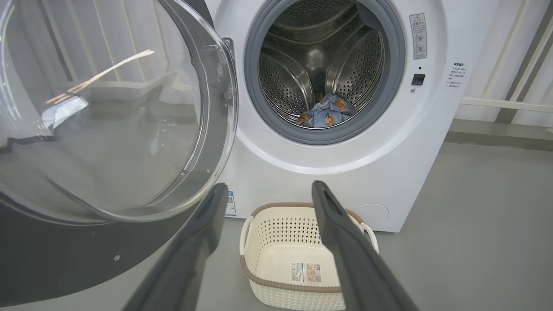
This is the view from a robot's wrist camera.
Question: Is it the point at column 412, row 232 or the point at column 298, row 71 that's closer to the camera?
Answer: The point at column 412, row 232

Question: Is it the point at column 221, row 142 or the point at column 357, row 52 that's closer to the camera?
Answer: The point at column 221, row 142

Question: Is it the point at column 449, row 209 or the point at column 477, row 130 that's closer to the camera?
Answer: The point at column 449, row 209

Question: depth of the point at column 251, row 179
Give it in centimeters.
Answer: 57.5cm

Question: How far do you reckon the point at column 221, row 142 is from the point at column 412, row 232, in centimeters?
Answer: 64.1cm

